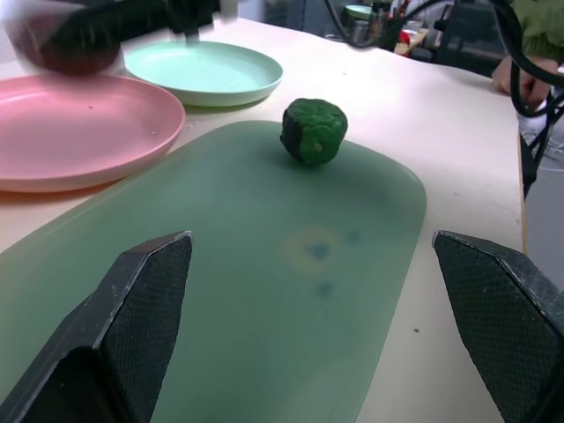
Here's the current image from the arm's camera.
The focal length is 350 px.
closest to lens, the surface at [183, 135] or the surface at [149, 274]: The surface at [149, 274].
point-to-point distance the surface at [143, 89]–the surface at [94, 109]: 0.05 m.
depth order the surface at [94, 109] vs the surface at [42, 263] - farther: The surface at [94, 109].
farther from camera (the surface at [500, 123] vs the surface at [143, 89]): The surface at [500, 123].
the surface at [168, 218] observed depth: 0.24 m.
